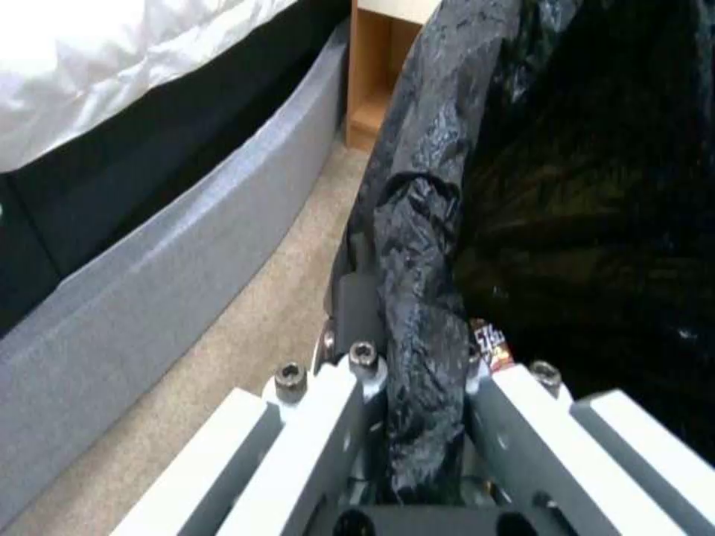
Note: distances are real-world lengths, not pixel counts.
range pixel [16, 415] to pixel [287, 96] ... 56 centimeters
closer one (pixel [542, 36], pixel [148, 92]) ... pixel [542, 36]
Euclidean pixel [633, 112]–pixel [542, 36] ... 8 centimeters
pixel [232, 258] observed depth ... 62 centimeters
